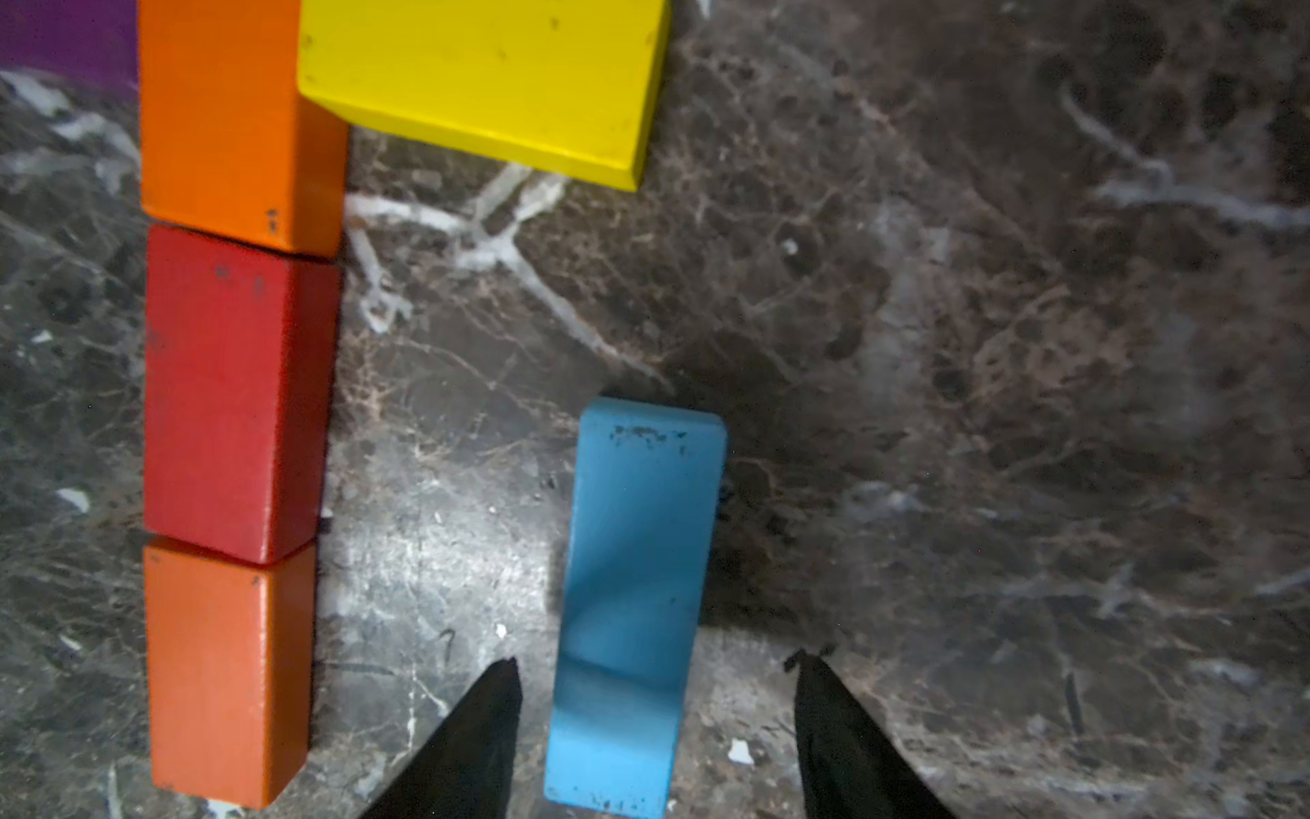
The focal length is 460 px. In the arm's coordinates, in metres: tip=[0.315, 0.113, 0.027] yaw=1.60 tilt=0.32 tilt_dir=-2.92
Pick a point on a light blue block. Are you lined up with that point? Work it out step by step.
Light blue block: at (638, 568)
Where the gripper would land: (652, 676)
Error right in the image ≈ -0.002 m
Error up in the image ≈ 0.023 m
Image right, in the arm's axes = (cos(yaw), sin(yaw)) = (cos(1.60), sin(1.60)) = (-0.029, 1.000)
Image up, in the arm's axes = (-sin(yaw), cos(yaw)) = (-1.000, -0.029)
Move = error right × image right + error up × image up = -0.002 × (-0.029, 1.000) + 0.023 × (-1.000, -0.029) = (-0.023, -0.003) m
New position = tip + move = (0.315, 0.113) + (-0.023, -0.003) = (0.292, 0.110) m
Length of the move = √((-0.023)² + (-0.003)²) = 0.023 m
Lined up (within 0.02 m)? 0.023 ≥ 0.02, so no
